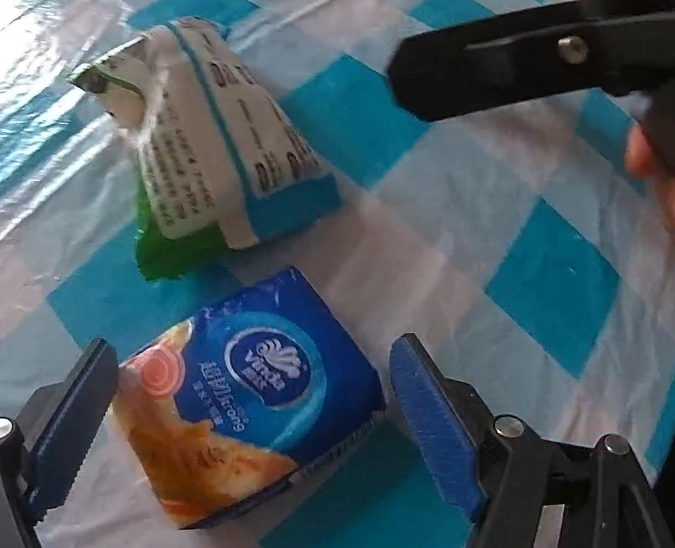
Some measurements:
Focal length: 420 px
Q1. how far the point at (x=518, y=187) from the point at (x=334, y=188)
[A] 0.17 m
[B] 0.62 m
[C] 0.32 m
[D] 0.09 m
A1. D

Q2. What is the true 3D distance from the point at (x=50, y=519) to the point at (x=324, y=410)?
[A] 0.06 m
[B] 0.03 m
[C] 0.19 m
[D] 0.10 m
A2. D

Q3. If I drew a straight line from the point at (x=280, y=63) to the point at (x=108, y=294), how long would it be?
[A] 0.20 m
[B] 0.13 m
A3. B

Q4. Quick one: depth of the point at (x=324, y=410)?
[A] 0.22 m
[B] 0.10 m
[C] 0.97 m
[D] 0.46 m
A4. B

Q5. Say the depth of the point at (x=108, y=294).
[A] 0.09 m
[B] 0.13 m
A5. B

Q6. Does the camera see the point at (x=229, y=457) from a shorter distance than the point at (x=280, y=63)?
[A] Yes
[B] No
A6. A

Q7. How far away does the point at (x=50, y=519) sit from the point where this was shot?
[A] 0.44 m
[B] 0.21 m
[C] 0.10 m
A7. C

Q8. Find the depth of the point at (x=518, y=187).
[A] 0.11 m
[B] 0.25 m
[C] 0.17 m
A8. C

